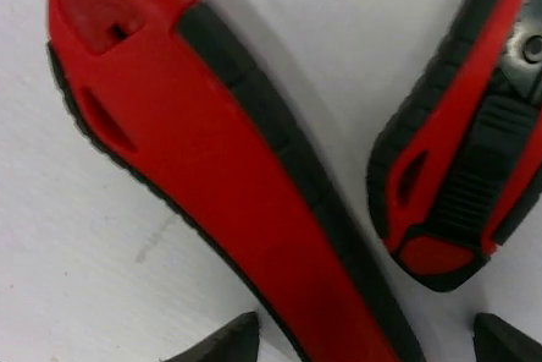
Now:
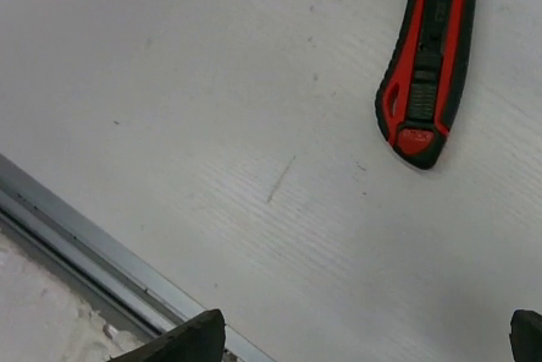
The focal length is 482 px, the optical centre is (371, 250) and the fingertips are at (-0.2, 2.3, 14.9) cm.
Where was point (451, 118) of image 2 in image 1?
[510, 229]
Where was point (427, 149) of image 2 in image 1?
[453, 274]
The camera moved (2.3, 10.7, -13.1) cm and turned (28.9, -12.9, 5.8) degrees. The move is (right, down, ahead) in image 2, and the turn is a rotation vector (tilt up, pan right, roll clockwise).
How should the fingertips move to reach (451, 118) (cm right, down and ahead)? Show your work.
In image 1: (510, 229)
Lens distortion: small
Without the rotation = (510, 229) rotated by (-28.9, 12.9, -5.8) degrees = (675, 477)
Parallax in y = 477 - 118 = 359 px
Pixels from centre = 477 - 250 = 227 px
Depth = (focal length * move down - pixels from centre * move ahead) / parallax = (482 * 10.7 - 227 * (-13.1)) / 359 = (5157.4 - (-2973.7)) / 359 = 8131.1 / 359 = 22.6 cm
Right of the camera = (x - centre x) * depth / focal length = (451 - 371) * 22.6 / 482 = 3.8 cm
Down from the camera = (y - centre y) * depth / focal length = (118 - 250) * 22.6 / 482 = -6.2 cm
Offset = (right, down, depth) - fingertips = (3.8, -6.2, 22.6) - (-0.2, 2.3, 14.9) = (4.0, -8.5, 7.7) cm
Between the fingers? no
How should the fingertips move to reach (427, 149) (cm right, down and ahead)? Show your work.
In image 1: (453, 274)
Lens distortion: small
Without the rotation = (453, 274) rotated by (-28.9, 12.9, -5.8) degrees = (617, 544)
Parallax in y = 544 - 149 = 395 px
Pixels from centre = 544 - 250 = 294 px
Depth = (focal length * move down - pixels from centre * move ahead) / parallax = (482 * 10.7 - 294 * (-13.1)) / 395 = (5157.4 - (-3851.4)) / 395 = 9008.8 / 395 = 22.8 cm
Right of the camera = (x - centre x) * depth / focal length = (427 - 371) * 22.8 / 482 = 2.6 cm
Down from the camera = (y - centre y) * depth / focal length = (149 - 250) * 22.8 / 482 = -4.8 cm
Offset = (right, down, depth) - fingertips = (2.6, -4.8, 22.8) - (-0.2, 2.3, 14.9) = (2.8, -7.1, 7.9) cm
Between the fingers? no
